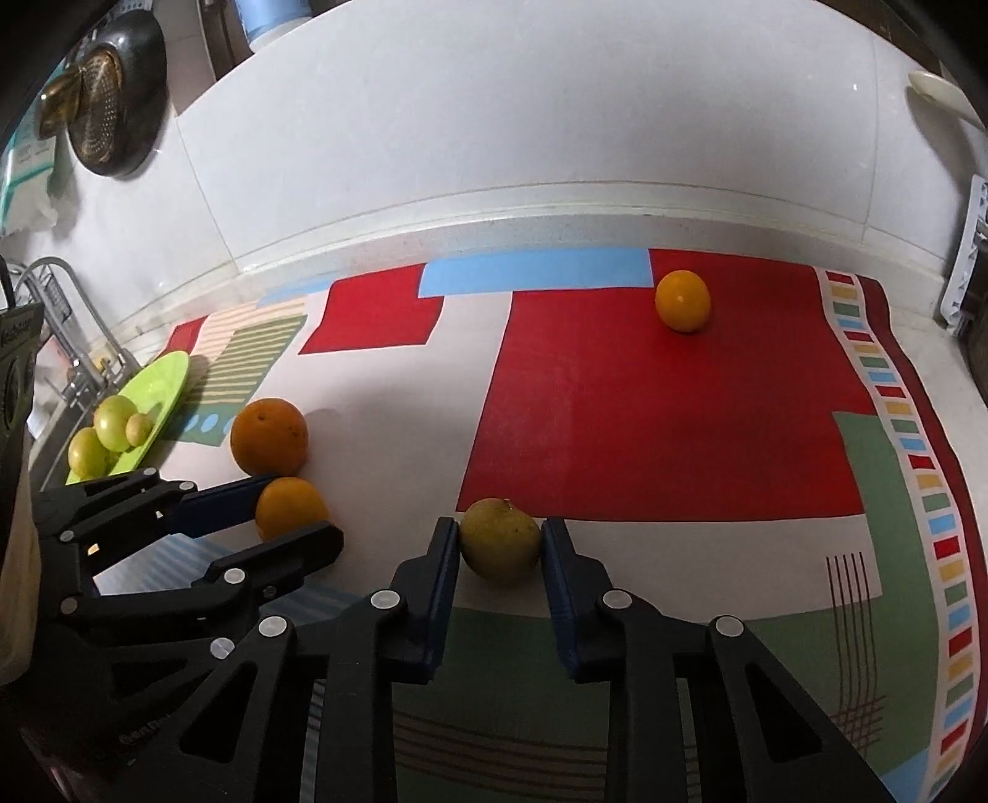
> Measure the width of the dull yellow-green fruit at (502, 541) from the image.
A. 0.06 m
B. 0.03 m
B
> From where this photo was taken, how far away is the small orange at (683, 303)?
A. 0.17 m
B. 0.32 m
A
